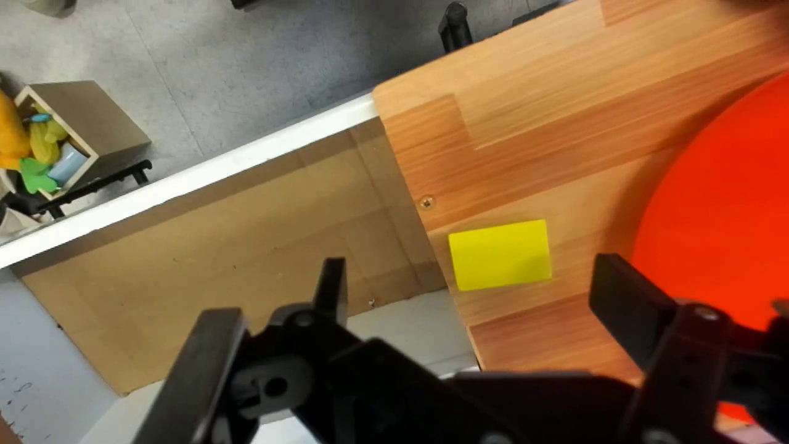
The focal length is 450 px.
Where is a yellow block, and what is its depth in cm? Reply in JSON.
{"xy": [500, 254], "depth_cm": 22.5}
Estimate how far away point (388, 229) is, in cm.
34.0
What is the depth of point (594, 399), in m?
0.090
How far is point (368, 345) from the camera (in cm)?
9.6
